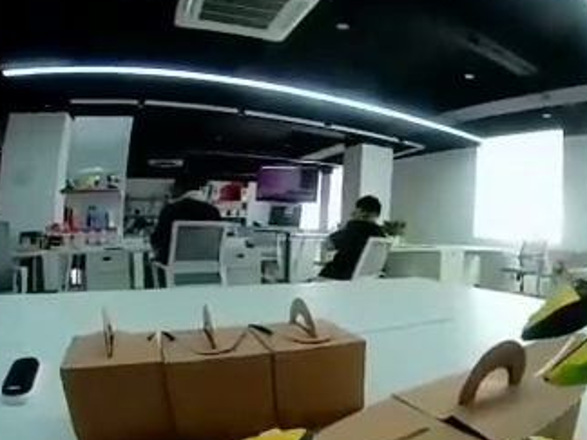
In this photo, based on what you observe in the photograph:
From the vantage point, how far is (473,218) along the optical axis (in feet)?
16.070

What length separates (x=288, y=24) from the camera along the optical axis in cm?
257.8

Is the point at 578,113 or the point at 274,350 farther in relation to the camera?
the point at 578,113

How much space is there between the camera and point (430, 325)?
2.349ft

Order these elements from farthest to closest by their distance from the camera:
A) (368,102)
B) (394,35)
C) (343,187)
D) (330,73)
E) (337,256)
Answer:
(343,187) > (368,102) > (330,73) > (394,35) > (337,256)

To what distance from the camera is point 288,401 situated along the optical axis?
0.327 m

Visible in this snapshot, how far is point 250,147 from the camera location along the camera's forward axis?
618.9 cm

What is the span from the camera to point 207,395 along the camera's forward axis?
30.1 centimetres

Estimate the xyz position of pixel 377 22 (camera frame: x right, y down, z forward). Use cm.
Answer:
(60.9, -172.8, 295.9)

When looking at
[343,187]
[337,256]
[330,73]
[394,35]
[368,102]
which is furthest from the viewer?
[343,187]

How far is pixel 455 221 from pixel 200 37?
13.423 feet

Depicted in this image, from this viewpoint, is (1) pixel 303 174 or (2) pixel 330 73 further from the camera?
(2) pixel 330 73

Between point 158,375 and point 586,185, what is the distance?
506.4 cm

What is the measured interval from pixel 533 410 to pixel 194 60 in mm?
4117

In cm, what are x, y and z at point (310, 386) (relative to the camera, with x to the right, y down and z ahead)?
(1.0, 15.4, 33.5)

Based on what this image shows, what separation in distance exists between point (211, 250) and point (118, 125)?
2.063 m

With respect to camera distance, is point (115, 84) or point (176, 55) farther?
point (115, 84)

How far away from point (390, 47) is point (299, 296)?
310.6 centimetres

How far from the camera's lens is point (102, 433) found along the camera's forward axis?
264 millimetres

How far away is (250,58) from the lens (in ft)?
12.233

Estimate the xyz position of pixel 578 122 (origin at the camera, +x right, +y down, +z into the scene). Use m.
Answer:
(3.547, -1.417, 3.829)

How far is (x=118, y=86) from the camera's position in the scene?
424.5 centimetres

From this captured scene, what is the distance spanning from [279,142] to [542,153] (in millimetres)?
3912
